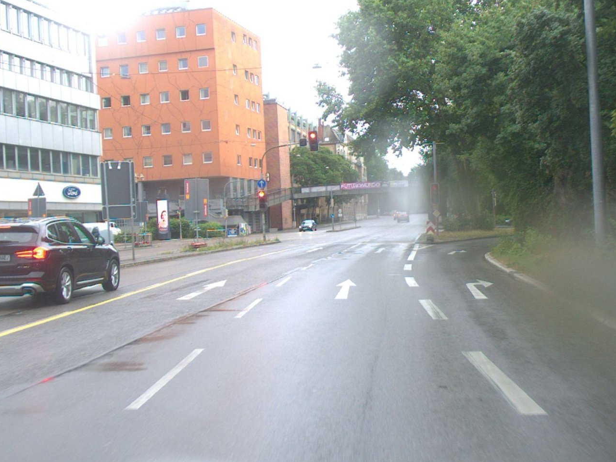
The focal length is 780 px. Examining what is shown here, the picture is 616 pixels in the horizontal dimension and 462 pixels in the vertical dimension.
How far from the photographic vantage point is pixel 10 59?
194 ft

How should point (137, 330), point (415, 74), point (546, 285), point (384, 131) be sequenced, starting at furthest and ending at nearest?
point (384, 131)
point (415, 74)
point (546, 285)
point (137, 330)

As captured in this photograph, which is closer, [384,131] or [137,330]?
[137,330]

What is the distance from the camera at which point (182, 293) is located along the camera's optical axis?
56.4 ft

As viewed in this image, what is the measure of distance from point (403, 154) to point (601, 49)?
3993cm

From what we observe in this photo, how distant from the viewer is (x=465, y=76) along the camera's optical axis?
95.3 ft

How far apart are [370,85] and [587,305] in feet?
150

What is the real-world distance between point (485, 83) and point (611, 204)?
752 cm

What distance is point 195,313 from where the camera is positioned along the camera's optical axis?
13.4 m

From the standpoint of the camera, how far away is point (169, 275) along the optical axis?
23.3 metres

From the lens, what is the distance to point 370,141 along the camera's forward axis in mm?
58814

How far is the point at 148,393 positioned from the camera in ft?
23.0

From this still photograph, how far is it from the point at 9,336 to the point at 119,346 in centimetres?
210

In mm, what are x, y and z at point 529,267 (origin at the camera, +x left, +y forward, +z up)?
(-6139, 21210, -951)

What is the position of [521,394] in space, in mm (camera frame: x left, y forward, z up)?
(-1901, 6833, -1392)

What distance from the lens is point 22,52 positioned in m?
60.0

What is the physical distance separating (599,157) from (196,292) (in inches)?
447

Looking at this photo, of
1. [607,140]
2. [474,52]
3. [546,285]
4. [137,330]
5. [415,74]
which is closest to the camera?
[137,330]

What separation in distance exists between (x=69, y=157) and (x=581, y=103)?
46005 mm

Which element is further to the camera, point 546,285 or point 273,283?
point 273,283

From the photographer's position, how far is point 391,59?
171ft

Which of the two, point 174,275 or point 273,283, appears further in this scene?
point 174,275

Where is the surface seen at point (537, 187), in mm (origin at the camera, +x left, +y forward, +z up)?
(-10453, 34781, 1891)
